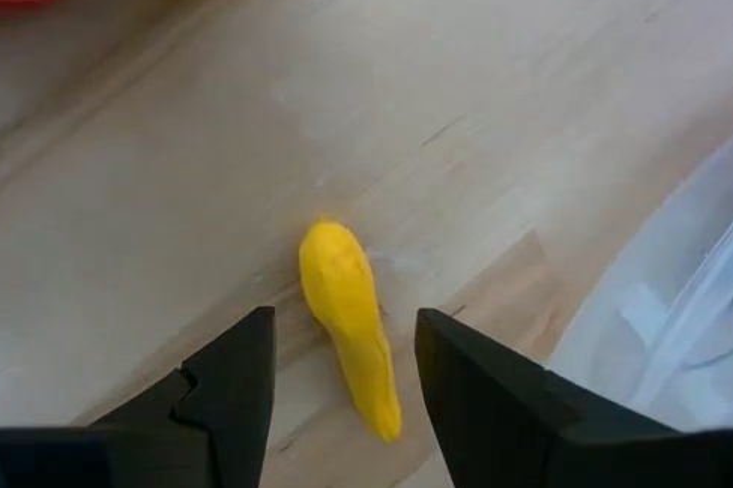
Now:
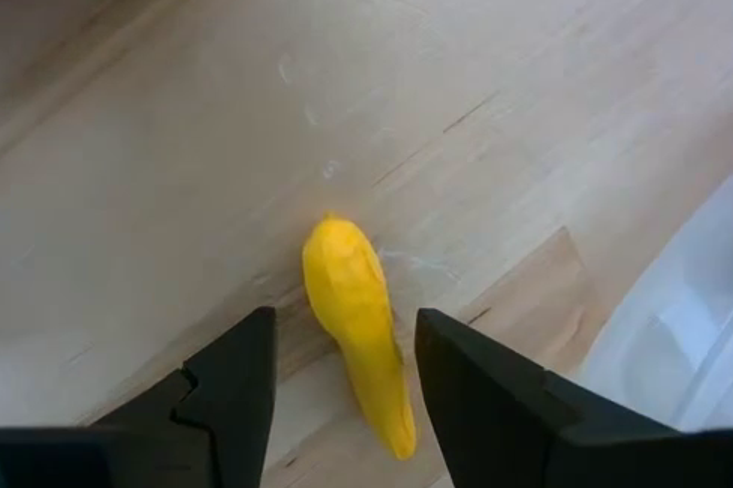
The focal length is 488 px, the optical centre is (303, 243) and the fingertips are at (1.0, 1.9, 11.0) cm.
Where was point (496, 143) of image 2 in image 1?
[471, 154]
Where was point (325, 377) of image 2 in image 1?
[317, 367]
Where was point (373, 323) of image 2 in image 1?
[362, 318]
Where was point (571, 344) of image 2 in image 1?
[543, 336]
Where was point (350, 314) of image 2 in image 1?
[342, 310]
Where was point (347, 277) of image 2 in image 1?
[339, 275]
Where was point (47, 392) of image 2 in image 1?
[53, 384]
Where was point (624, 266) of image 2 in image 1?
[587, 266]
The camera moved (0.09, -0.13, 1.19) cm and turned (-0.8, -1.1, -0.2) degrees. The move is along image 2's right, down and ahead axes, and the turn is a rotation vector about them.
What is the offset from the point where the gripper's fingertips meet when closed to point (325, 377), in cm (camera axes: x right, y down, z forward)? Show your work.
Same point in image 1: (317, 367)
Lens distortion: small
Corrected for the turn = (317, 367) rotated by (0.8, 1.1, 0.2) degrees = (326, 360)
Shift in y = 360 - 377 = -17 px
Pixels from centre = 360 - 243 = 117 px
Depth = (focal length · move down - pixels from centre · move ahead) / shift = (488 · (-0.13) - 117 · 1.19) / (-17) = (-63.44 - 139.23) / (-17) = -202.67 / (-17) = 11.9 cm
Right of the camera = (x - centre x) · depth / focal length = (325 - 303) · 11.9 / 488 = 0.5 cm
Down from the camera = (y - centre y) · depth / focal length = (377 - 243) · 11.9 / 488 = 3.3 cm
From the fingertips = (right, down, depth) - fingertips = (0.5, 3.3, 11.9) - (1.0, 1.9, 11.0) = (-0.5, 1.4, 0.9) cm
Between the fingers? maybe
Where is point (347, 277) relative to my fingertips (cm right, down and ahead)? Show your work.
Same point in image 1: (339, 275)
Lens distortion: small
Corrected for the turn = (339, 275) rotated by (0.8, 1.1, 0.2) degrees = (348, 268)
Shift in y = 268 - 277 = -9 px, too small to triangulate
Estimated depth ≈ 9.9 cm
Right of the camera = (x - centre x) · depth / focal length = (347 - 303) · 9.9 / 488 = 0.9 cm
Down from the camera = (y - centre y) · depth / focal length = (277 - 243) · 9.9 / 488 = 0.7 cm
From the fingertips = (right, down, depth) - fingertips = (0.9, 0.7, 9.9) - (1.0, 1.9, 11.0) = (-0.1, -1.2, -1.1) cm
Between the fingers? maybe
